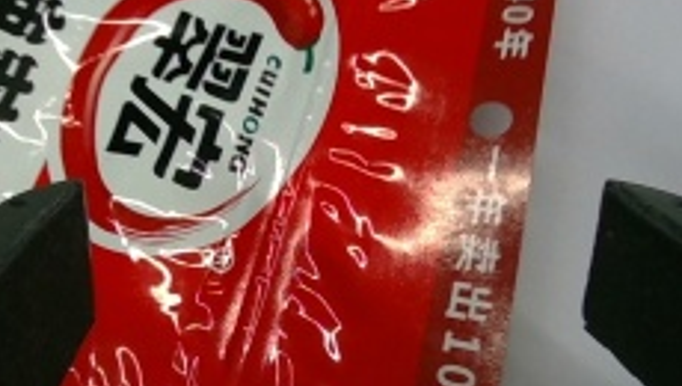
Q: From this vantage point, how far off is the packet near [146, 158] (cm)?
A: Approx. 13.8 cm
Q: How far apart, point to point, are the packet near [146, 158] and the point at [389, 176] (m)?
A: Approx. 0.053 m
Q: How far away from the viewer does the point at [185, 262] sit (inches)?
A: Approx. 5.0 in
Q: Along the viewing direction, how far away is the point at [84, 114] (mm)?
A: Approx. 143 mm
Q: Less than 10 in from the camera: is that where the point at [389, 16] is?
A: Yep
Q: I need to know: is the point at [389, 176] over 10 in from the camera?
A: Nope
